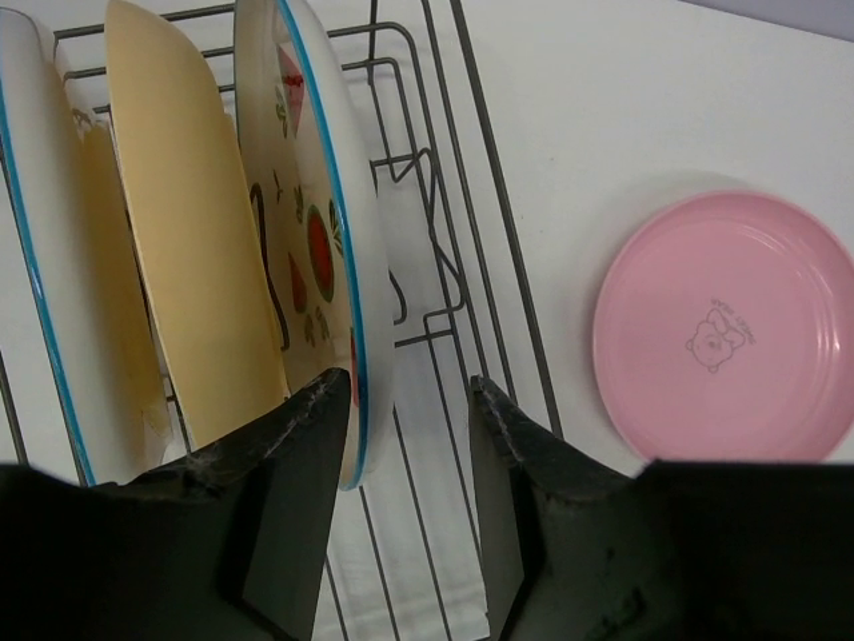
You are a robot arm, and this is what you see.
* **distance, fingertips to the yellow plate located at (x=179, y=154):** 9 cm
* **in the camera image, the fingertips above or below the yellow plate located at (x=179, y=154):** Below
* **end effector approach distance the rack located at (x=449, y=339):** 13 cm
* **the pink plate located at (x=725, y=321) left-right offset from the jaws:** Right 21 cm
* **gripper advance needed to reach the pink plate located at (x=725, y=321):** 15 cm
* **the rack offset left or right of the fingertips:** Right 2 cm
